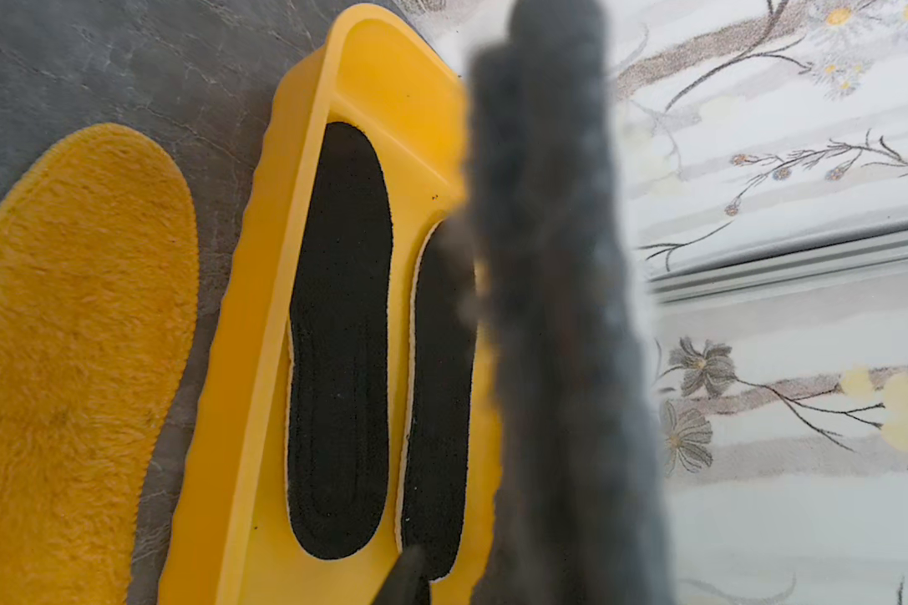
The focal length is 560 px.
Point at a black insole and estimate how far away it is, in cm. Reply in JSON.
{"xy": [342, 278], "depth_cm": 31.9}
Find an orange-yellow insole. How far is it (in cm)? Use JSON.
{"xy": [79, 274], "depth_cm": 21.8}
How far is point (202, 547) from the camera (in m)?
0.199
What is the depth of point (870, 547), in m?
0.671
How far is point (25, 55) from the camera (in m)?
0.219
